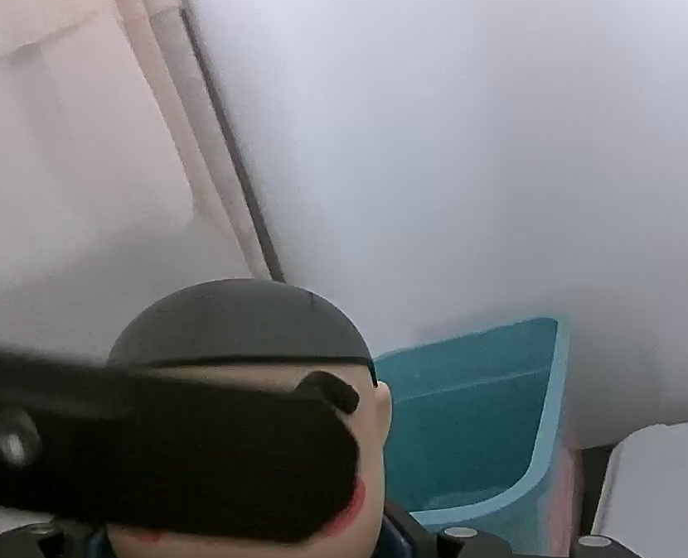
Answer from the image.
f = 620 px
**Question:** What is the depth value of the surface at column 417, row 473?
**Answer:** 59.4 centimeters

**Question:** Tell me by how much the surface at column 282, row 250 is farther from the camera than the surface at column 547, row 68.
**Answer:** 19.0 centimeters

**Question:** camera-to-surface at column 118, row 146 minus camera-to-surface at column 685, row 3?
**Answer:** 12.6 centimeters

**Question:** Work out how far the surface at column 518, row 210 is from the camera's viewpoint.
**Answer:** 58.4 centimeters

**Question:** How far apart, point to point, are the surface at column 685, row 3 and the surface at column 481, row 417?
**Answer:** 42.9 centimeters

**Question:** What's the depth to the surface at column 481, row 417?
**Answer:** 55.3 centimeters

**Question:** Estimate how far the surface at column 282, row 250 lies from the surface at column 417, row 473 in the physical scene.
**Answer:** 29.7 centimeters

